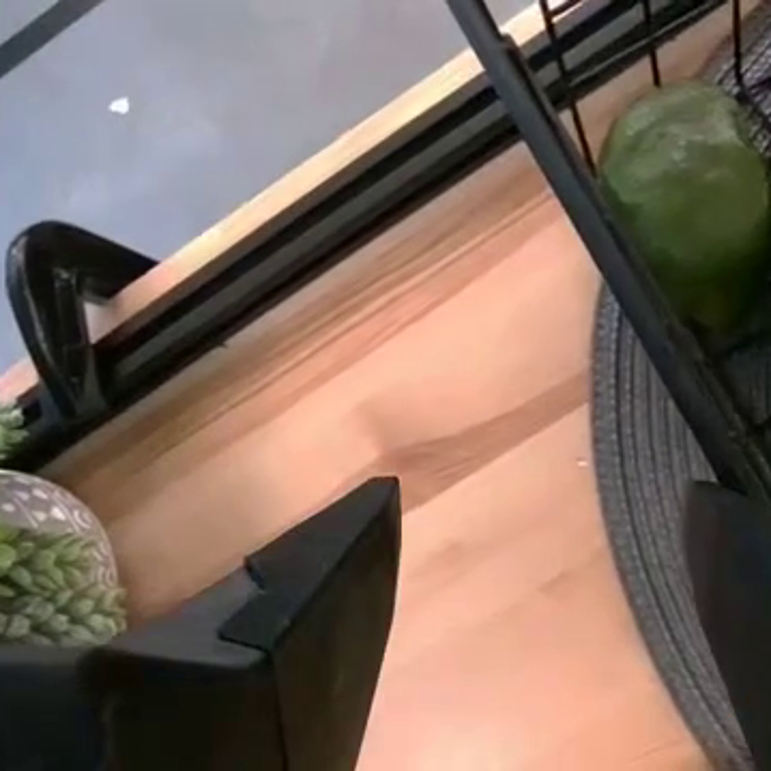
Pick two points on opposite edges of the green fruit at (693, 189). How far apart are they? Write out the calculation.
True size ~ 6.7 cm
Opposite edges: (640, 102), (757, 292)
Size in pixels = sqrt((757 - 640)**2 + (292 - 102)**2) = 223 px
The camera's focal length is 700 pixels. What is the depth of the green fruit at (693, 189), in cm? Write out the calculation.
Depth = focal length * true size / size in pixels = 700 * 6.7 / 223 = 21.0 cm
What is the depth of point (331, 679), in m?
0.073
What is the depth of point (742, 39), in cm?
24.4
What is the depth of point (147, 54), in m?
1.412
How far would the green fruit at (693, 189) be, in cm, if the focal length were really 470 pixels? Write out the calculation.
Depth = focal length * true size / size in pixels = 470 * 6.7 / 223 = 14.1 cm
